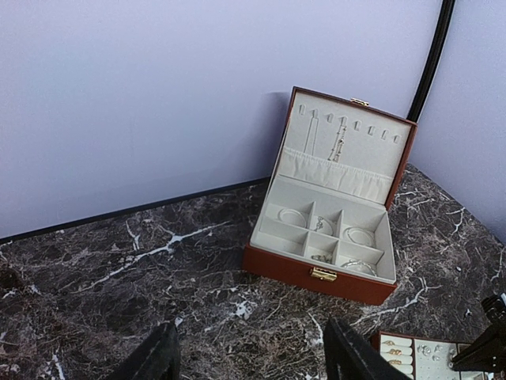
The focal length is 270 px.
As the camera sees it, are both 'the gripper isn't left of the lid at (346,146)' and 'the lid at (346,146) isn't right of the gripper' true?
no

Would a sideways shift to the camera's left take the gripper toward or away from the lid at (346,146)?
away from

